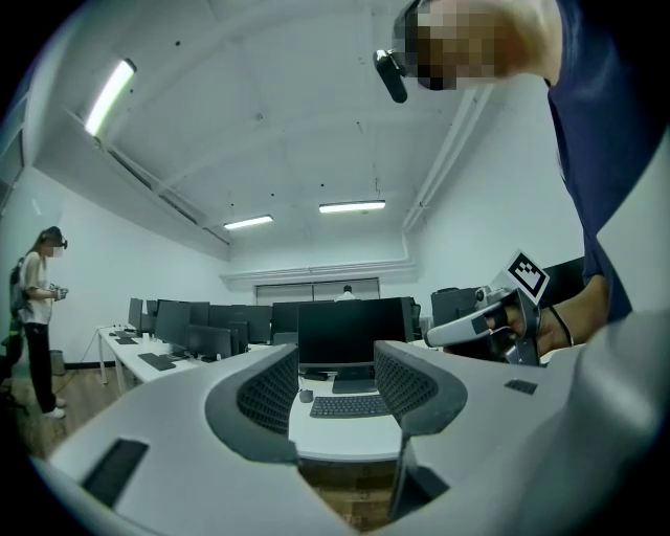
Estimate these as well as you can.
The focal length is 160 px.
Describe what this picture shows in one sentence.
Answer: A wide-angle view from between two grey gripper jaws shows a white room with rows of desks holding black monitors and keyboards, a person in a dark blue top leaning in at the right with a handheld device, and another person standing at the left.
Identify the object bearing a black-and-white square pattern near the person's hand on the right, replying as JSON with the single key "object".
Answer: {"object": "fiducial marker"}
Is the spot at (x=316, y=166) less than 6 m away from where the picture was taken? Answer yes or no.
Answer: yes
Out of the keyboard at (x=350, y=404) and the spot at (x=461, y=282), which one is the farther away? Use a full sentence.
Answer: Comparing the spot at (x=461, y=282) and the keyboard at (x=350, y=404), the more distant object is the spot at (x=461, y=282).
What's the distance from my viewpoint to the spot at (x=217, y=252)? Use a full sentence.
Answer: The spot at (x=217, y=252) sits 4.02 m from the camera.
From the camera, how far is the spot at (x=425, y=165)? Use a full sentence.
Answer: The spot at (x=425, y=165) lies at roughly 2.36 m from the camera.
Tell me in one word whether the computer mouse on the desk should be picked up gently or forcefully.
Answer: Gently
